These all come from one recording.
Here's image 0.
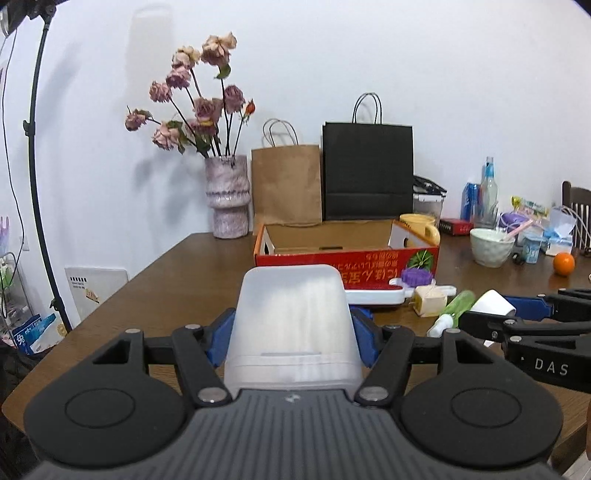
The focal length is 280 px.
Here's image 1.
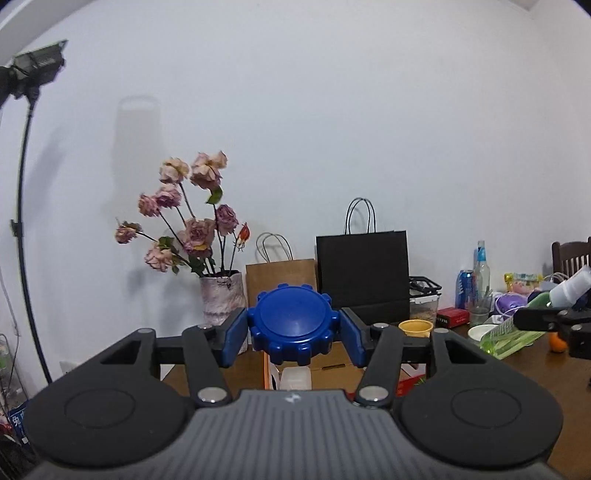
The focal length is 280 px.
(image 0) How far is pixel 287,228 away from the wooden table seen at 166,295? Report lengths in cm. 32.4 cm
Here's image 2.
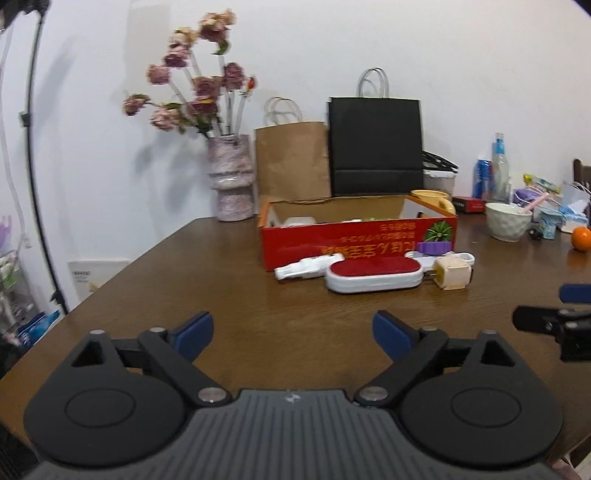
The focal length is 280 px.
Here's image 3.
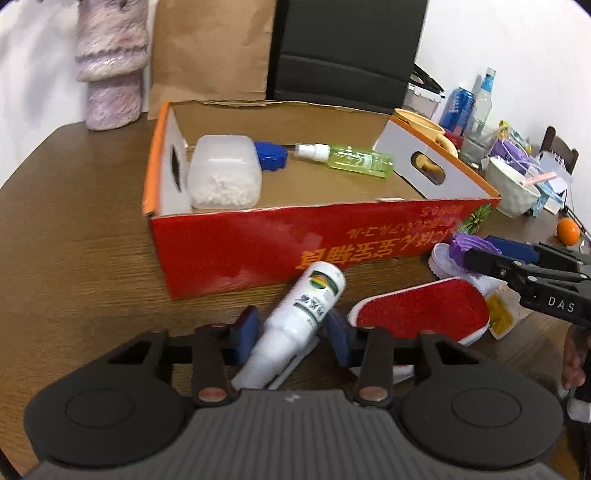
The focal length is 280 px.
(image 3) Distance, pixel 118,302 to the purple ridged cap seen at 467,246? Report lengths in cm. 27.7 cm
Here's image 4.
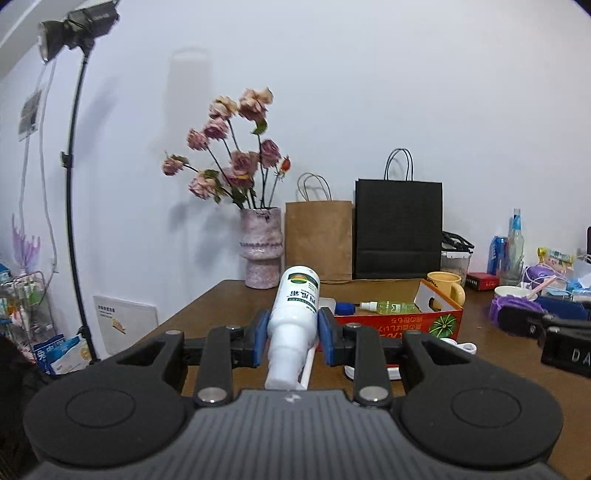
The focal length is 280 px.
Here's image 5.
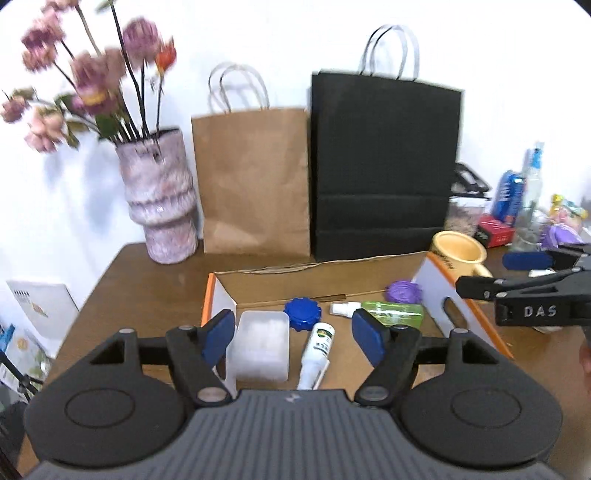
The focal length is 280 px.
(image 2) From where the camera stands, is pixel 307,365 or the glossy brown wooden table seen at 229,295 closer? pixel 307,365
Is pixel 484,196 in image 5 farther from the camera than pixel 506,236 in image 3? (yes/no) yes
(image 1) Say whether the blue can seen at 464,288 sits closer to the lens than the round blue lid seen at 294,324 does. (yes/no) no
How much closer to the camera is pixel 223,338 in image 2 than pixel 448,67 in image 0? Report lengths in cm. 42.2 cm
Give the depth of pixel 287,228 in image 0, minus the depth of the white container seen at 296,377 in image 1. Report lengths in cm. 12.2 cm
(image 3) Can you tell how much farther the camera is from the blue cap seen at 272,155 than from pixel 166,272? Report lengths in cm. 16.0 cm
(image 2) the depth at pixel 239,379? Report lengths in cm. 21.4 cm
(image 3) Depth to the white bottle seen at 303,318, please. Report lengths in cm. 14.2 cm
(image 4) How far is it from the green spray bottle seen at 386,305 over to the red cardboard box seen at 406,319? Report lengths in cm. 16.1 cm
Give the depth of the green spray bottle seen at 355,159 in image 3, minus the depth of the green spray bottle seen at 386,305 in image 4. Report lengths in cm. -27.0 cm
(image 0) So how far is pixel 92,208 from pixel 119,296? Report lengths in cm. 71.8 cm
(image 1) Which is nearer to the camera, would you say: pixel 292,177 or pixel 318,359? pixel 318,359
